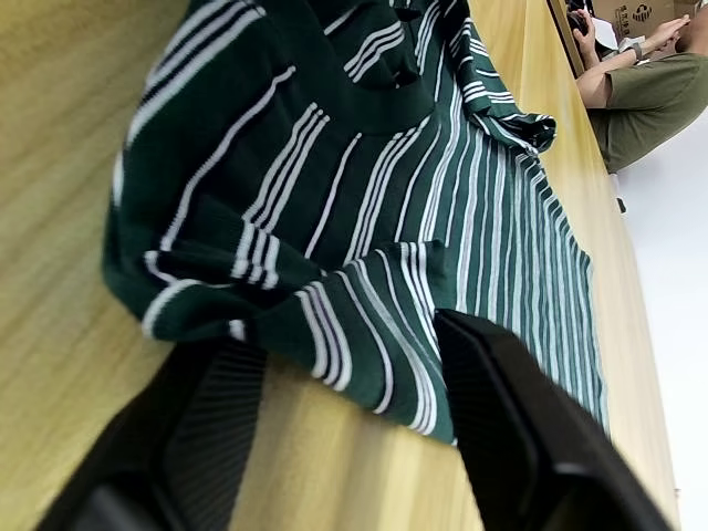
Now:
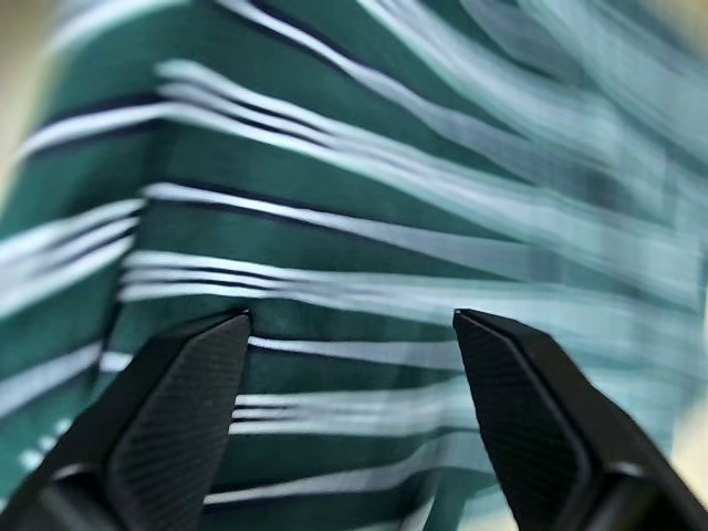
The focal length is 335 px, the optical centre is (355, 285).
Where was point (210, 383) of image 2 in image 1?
on the gripper
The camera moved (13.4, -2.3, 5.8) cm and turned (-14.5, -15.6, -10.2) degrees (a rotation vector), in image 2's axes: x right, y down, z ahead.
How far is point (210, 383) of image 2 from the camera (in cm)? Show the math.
Match in image 1: it moves with the camera, so can't triangulate
Depth ≈ 7.4 cm
